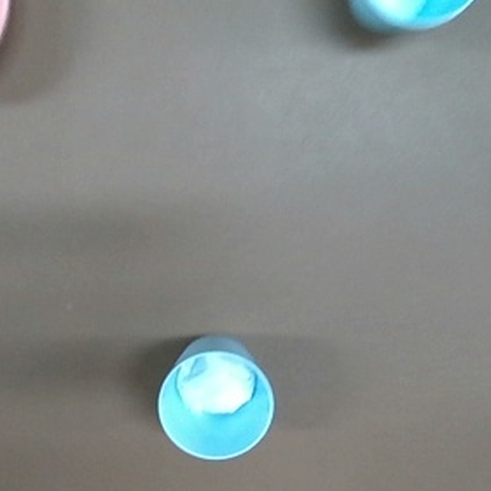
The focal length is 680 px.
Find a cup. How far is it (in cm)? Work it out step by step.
Pixel: (217, 395)
Endpoints: (174, 443), (255, 363)
Size in the image = √((255 − 174)² + (443 − 363)²) = 114 px
Real size ≈ 8.2 cm
Depth = focal length × real size / size in the image = 680 × 8.2 / 114 = 48.9 cm
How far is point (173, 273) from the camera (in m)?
0.51
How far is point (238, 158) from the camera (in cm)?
48.5
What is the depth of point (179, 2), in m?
0.46
